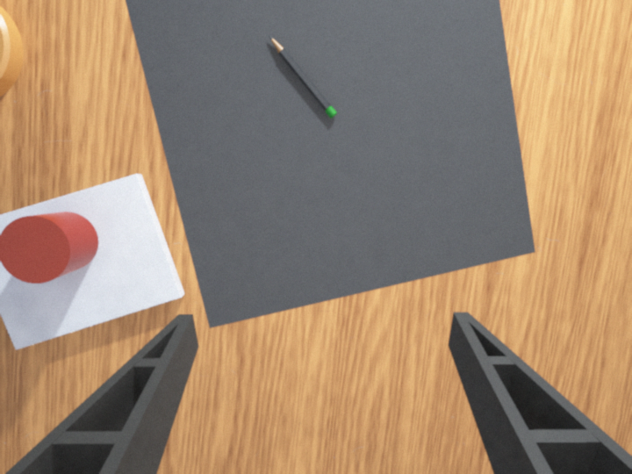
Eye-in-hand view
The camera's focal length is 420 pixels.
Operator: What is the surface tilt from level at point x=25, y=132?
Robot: 0 deg
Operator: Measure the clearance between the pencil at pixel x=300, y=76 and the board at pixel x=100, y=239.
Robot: 16 cm
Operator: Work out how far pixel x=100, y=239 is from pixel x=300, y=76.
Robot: 22 cm
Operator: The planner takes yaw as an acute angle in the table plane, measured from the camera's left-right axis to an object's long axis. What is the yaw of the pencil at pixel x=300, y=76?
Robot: 49 deg
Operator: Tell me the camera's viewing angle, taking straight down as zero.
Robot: 9 deg
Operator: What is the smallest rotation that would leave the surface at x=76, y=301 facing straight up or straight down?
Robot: 0 deg
